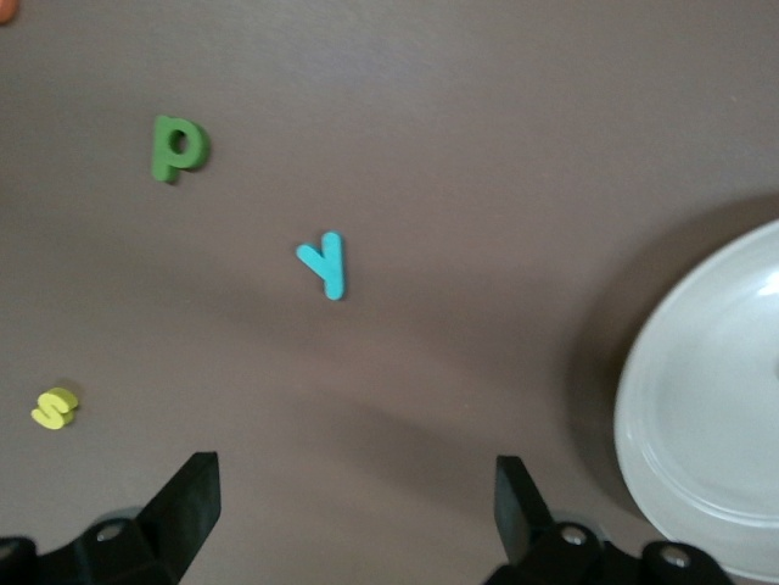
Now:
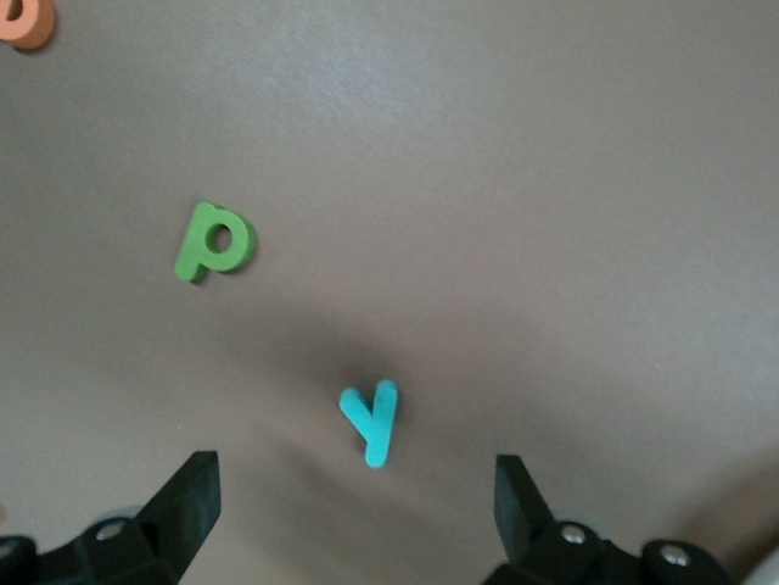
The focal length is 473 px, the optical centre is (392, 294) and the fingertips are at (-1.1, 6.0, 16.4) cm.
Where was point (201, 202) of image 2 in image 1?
[159, 115]
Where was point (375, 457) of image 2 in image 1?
[333, 292]
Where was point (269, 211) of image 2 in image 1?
[220, 118]
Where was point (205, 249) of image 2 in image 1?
[168, 152]
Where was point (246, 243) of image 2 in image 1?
[200, 142]
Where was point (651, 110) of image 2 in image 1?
out of view
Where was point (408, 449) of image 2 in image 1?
[359, 283]
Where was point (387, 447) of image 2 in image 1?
[342, 283]
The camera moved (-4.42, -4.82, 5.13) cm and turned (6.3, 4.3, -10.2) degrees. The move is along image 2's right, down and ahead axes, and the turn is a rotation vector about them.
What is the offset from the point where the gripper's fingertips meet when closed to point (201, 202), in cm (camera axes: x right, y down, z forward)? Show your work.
Match in image 1: (159, 115)
Lens distortion: small
Without the rotation = (159, 115) rotated by (-6.3, -4.3, 10.2) degrees = (155, 126)
Shift in y = 126 − 202 = -76 px
Pixels from centre = 126 − 294 = -168 px
Depth = (focal length × move down − pixels from centre × move ahead) ÷ shift = (473 × (-4.82) − (-168) × 5.13) ÷ (-76) = (-2279.86 − (-861.84)) ÷ (-76) = -1418.02 ÷ (-76) = 18.7 cm
Right of the camera = (x − centre x) × depth ÷ focal length = (201 − 392) × 18.7 ÷ 473 = -7.6 cm
Down from the camera = (y − centre y) × depth ÷ focal length = (202 − 294) × 18.7 ÷ 473 = -3.6 cm
From the fingertips = (right, down, depth) − fingertips = (-7.6, -3.6, 18.7) − (-1.1, 6.0, 16.4) = (-6.5, -9.6, 2.3) cm
Between the fingers? no
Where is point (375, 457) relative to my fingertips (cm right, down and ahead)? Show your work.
Match in image 1: (333, 292)
Lens distortion: small
Without the rotation = (333, 292) rotated by (-6.3, -4.3, 10.2) degrees = (293, 330)
Shift in y = 330 − 457 = -127 px
Pixels from centre = 330 − 294 = 36 px
Depth = (focal length × move down − pixels from centre × move ahead) ÷ shift = (473 × (-4.82) − 36 × 5.13) ÷ (-127) = (-2279.86 − 184.68) ÷ (-127) = -2464.54 ÷ (-127) = 19.4 cm
Right of the camera = (x − centre x) × depth ÷ focal length = (375 − 392) × 19.4 ÷ 473 = -0.7 cm
Down from the camera = (y − centre y) × depth ÷ focal length = (457 − 294) × 19.4 ÷ 473 = 6.7 cm
From the fingertips = (right, down, depth) − fingertips = (-0.7, 6.7, 19.4) − (-1.1, 6.0, 16.4) = (0.4, 0.7, 3.0) cm
Between the fingers? no
